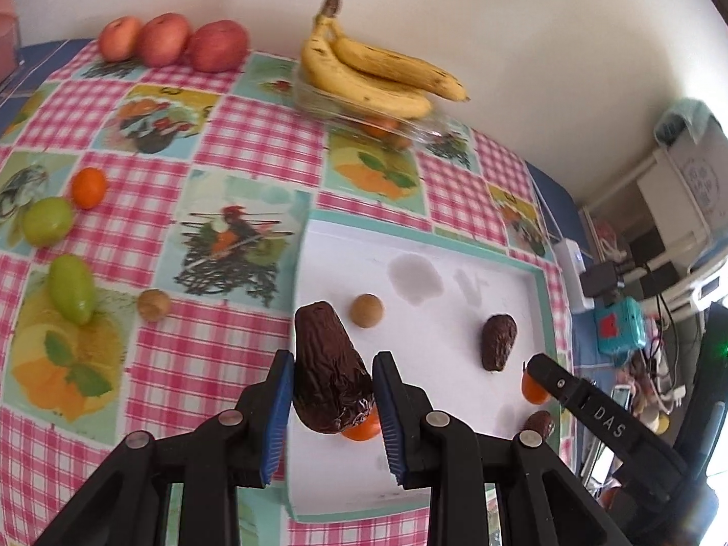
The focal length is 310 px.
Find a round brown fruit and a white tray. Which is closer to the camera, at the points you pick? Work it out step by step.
Round brown fruit: pixel (365, 309), depth ≈ 23.2 cm
White tray: pixel (339, 478), depth ≈ 19.6 cm
Compare the depths: 19.6 < 23.2
Closer: white tray
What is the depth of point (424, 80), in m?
0.30
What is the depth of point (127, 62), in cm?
28.7
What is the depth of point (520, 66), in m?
0.34
